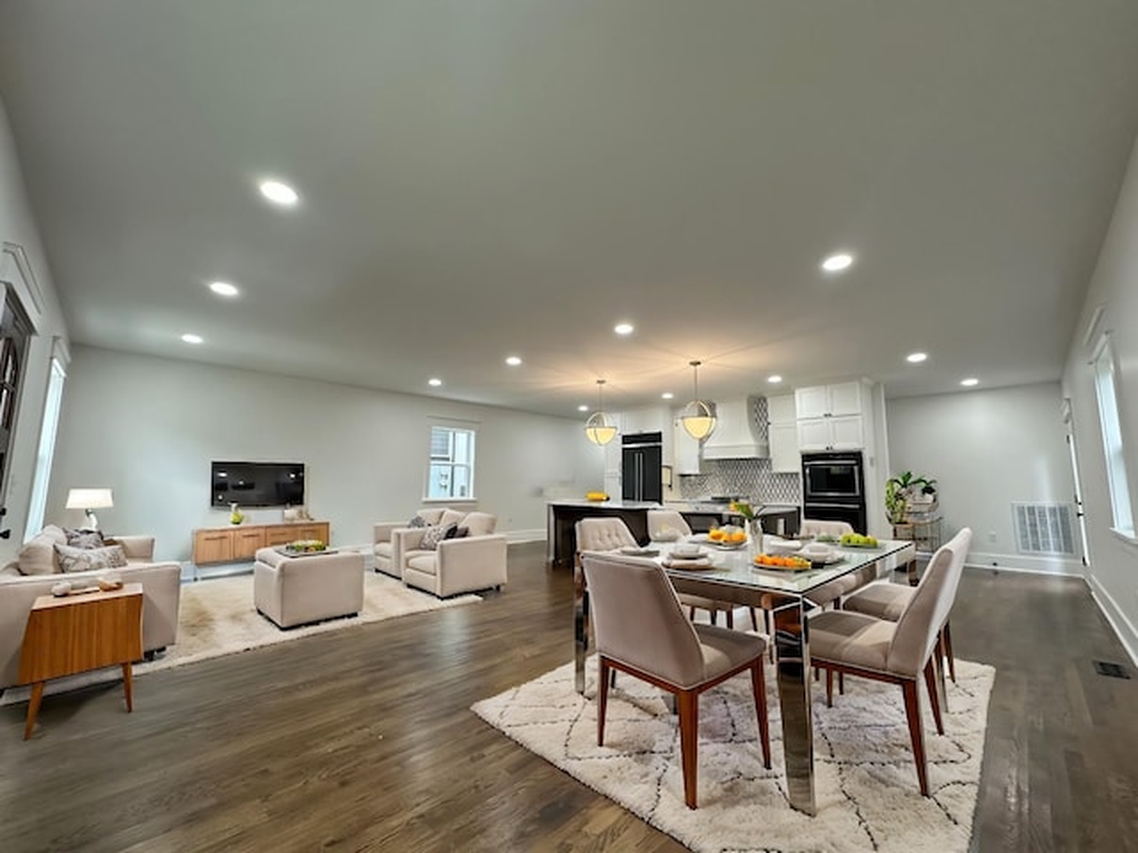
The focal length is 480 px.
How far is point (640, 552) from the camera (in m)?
2.784
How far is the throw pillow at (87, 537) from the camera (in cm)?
376.6
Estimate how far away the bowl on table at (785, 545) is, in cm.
280.7
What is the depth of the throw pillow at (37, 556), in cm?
302.5
